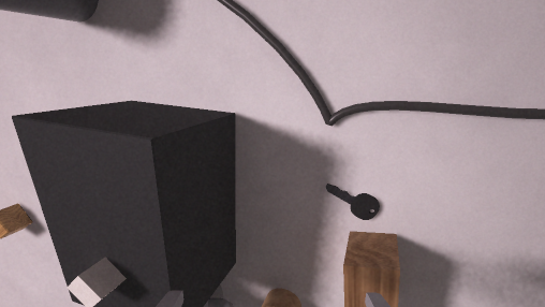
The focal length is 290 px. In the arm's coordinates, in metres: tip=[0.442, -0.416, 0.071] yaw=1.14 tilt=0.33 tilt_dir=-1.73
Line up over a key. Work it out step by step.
Key: pixel (357, 202)
Where the gripper would land: (319, 199)
Offset right in the image ≈ 0.029 m
Offset up in the image ≈ 0.004 m
Image right, in the arm's axes = (cos(yaw), sin(yaw)) = (cos(1.14), sin(1.14)) = (0.418, 0.909)
Image up, in the arm's axes = (-sin(yaw), cos(yaw)) = (-0.909, 0.418)
Move = offset right · image right + offset up · image up = 0.029 · (0.418, 0.909) + 0.004 · (-0.909, 0.418) = (0.008, 0.028) m
Goal = tip + move = (0.442, -0.416) + (0.008, 0.028) = (0.450, -0.388) m
Distance to move = √(0.008² + 0.028²) = 0.029 m
Lined up before moving (within 0.02 m)? 0.029 ≥ 0.02, so no
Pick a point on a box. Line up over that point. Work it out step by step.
Box: pixel (137, 199)
Where the gripper would land: (319, 199)
Offset right in the image ≈ -0.084 m
Offset up in the image ≈ 0.027 m
Image right, in the arm's axes = (cos(yaw), sin(yaw)) = (cos(1.14), sin(1.14)) = (0.418, 0.909)
Image up, in the arm's axes = (-sin(yaw), cos(yaw)) = (-0.909, 0.418)
Move = offset right · image right + offset up · image up = -0.084 · (0.418, 0.909) + 0.027 · (-0.909, 0.418) = (-0.060, -0.065) m
Goal = tip + move = (0.442, -0.416) + (-0.060, -0.065) = (0.382, -0.481) m
Distance to move = √((-0.060)² + (-0.065)²) = 0.088 m
Lined up before moving (within 0.02 m)? 0.088 ≥ 0.02, so no
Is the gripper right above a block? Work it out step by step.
Block: pixel (369, 275)
Where the gripper would land: (319, 199)
Offset right in the image ≈ 0.043 m
Offset up in the image ≈ -0.026 m
Image right, in the arm's axes = (cos(yaw), sin(yaw)) = (cos(1.14), sin(1.14)) = (0.418, 0.909)
Image up, in the arm's axes = (-sin(yaw), cos(yaw)) = (-0.909, 0.418)
Move = offset right · image right + offset up · image up = 0.043 · (0.418, 0.909) + (-0.026) · (-0.909, 0.418) = (0.042, 0.028) m
Goal = tip + move = (0.442, -0.416) + (0.042, 0.028) = (0.484, -0.388) m
Distance to move = √(0.042² + 0.028²) = 0.050 m
Lined up (within 0.02 m)? 0.050 ≥ 0.02, so no
